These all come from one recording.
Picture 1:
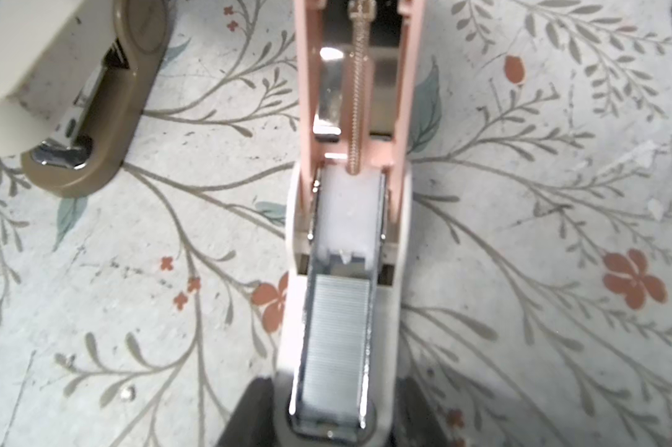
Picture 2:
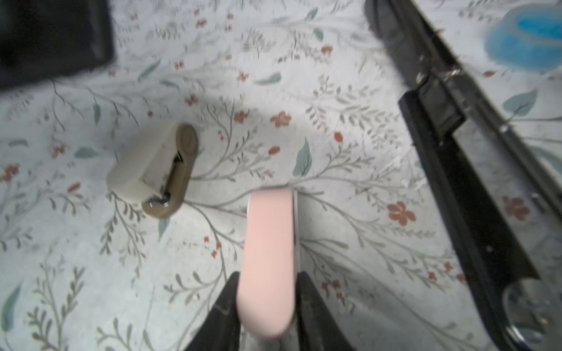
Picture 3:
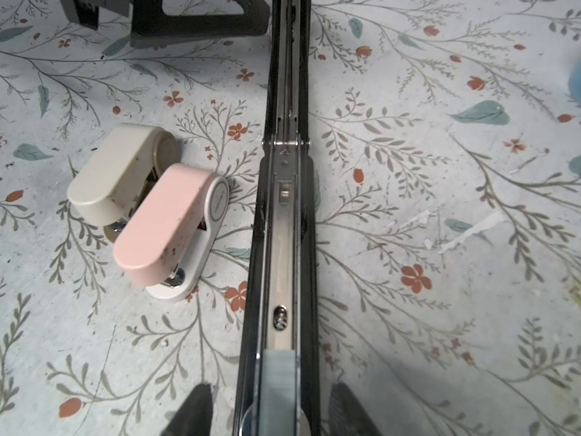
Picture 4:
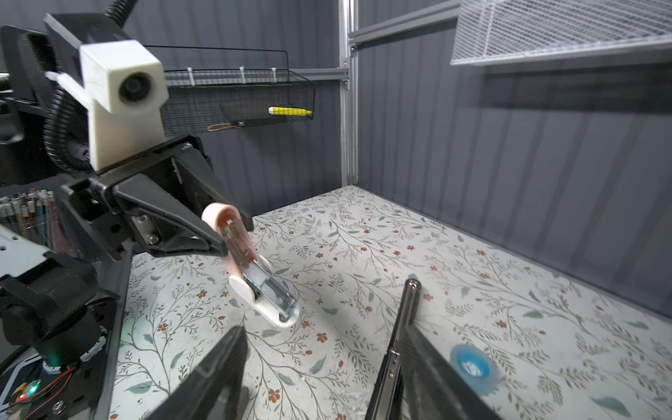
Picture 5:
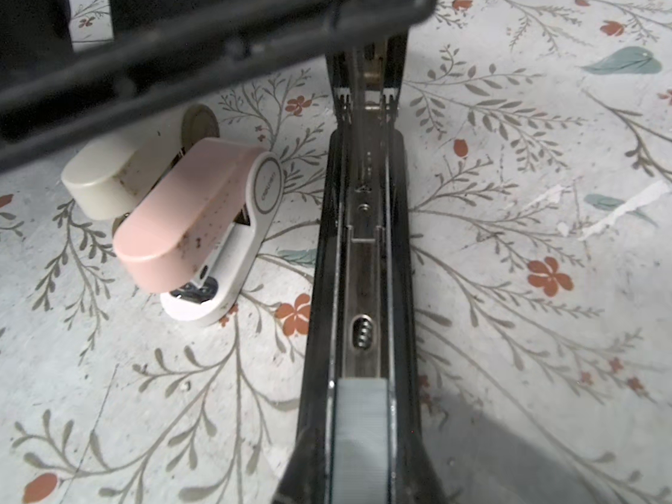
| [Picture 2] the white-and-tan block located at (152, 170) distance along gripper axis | 4 centimetres |
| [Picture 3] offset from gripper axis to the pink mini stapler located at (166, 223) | 4 centimetres to the left, 4 centimetres up |
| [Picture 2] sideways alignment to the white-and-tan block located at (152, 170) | 7 centimetres to the left |
